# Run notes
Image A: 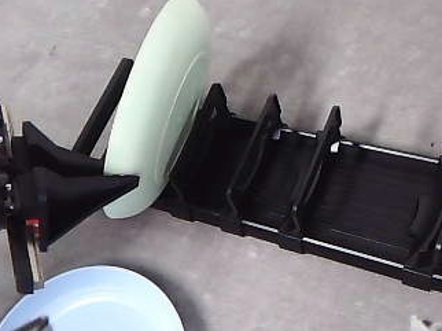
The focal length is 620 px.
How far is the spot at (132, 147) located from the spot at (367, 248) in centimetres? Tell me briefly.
Straight line: 21.7 centimetres.

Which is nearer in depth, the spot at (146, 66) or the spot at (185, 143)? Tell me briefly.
It's the spot at (146, 66).

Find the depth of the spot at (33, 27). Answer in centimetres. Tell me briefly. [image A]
About 79.5 centimetres from the camera.

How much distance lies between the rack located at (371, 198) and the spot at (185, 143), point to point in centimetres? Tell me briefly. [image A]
17.4 centimetres

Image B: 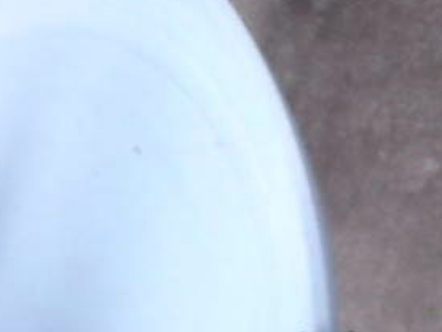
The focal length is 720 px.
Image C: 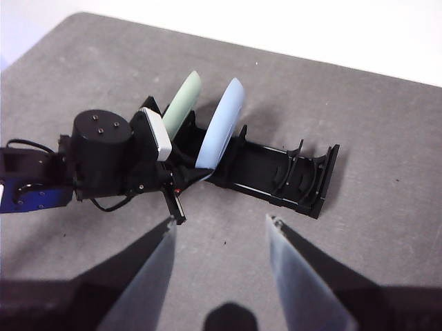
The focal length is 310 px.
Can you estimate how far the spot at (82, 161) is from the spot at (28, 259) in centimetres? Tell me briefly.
~34.2 centimetres

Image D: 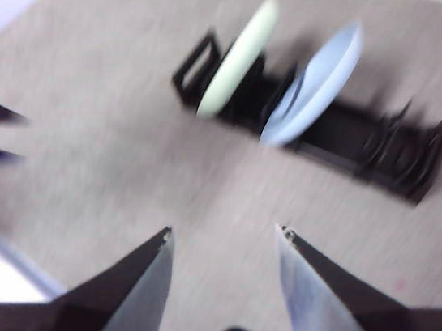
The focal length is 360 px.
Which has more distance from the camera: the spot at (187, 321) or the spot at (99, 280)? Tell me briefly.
That would be the spot at (187, 321).

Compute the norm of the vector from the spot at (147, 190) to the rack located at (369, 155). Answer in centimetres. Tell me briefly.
About 34.3 centimetres apart.

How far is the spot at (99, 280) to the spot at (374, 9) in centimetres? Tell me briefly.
I'd say 73.6 centimetres.

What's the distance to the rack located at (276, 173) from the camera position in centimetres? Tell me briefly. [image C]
Approximately 61.4 centimetres.

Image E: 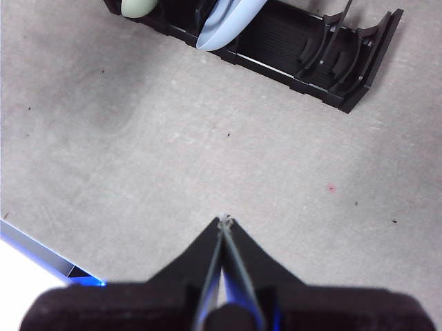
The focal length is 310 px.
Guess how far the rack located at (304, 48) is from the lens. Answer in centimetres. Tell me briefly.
It's 45.7 centimetres away.

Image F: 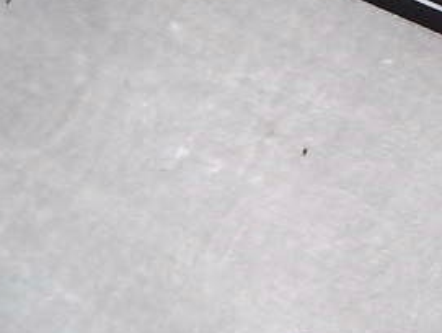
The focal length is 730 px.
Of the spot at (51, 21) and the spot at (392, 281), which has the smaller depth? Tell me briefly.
That's the spot at (392, 281).

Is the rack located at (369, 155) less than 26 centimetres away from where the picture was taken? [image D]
No

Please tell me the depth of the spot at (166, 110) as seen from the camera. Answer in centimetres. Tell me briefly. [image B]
Approximately 17.5 centimetres.

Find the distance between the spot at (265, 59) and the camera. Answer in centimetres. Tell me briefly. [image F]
About 46.7 centimetres.

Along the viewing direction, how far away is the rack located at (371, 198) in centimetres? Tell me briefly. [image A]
Close to 54.7 centimetres.

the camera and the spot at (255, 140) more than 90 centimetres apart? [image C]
No

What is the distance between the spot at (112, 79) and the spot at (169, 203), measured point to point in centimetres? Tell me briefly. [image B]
Looks like 3.4 centimetres.

